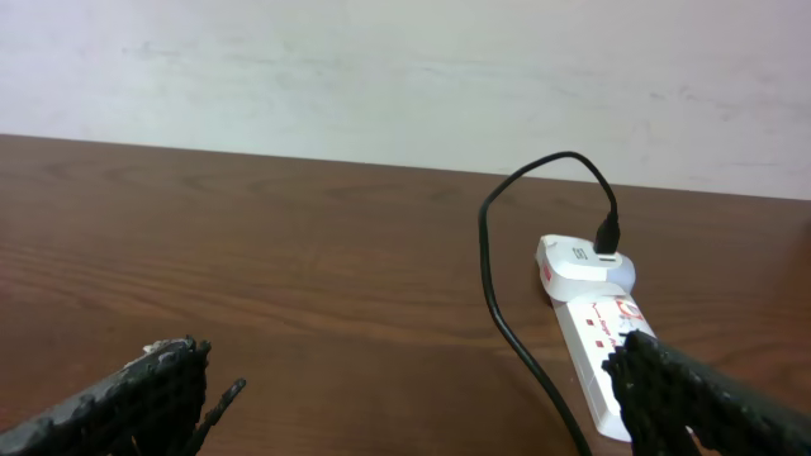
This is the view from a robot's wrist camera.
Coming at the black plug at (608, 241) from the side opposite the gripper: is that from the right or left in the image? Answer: right
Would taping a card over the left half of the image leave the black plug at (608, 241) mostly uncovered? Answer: yes
